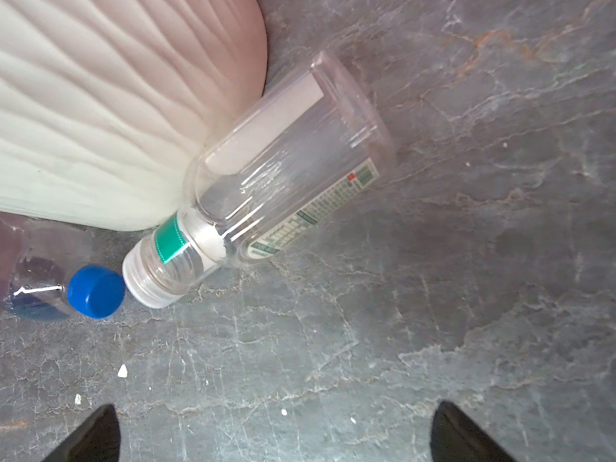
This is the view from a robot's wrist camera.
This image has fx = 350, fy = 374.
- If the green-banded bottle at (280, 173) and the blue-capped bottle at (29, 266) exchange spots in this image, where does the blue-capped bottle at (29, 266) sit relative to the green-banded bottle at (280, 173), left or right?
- Right.
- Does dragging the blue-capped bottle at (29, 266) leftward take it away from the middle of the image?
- Yes.
